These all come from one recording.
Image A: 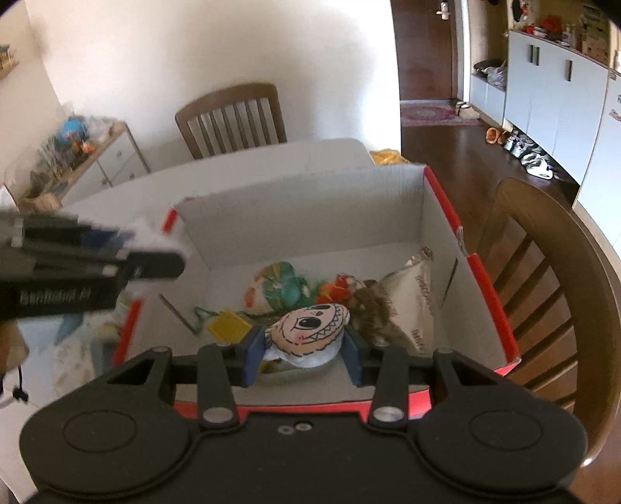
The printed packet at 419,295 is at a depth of 227 mm.
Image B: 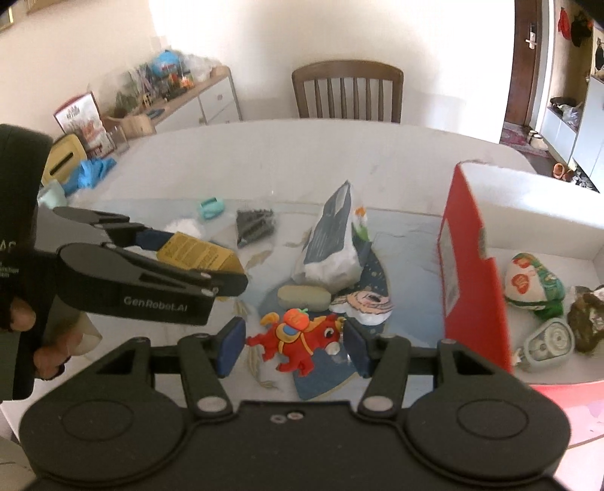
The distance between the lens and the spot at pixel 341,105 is 1073 mm.
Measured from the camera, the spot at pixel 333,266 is 251 mm away.
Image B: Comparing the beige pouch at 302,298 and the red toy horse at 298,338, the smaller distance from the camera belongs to the red toy horse.
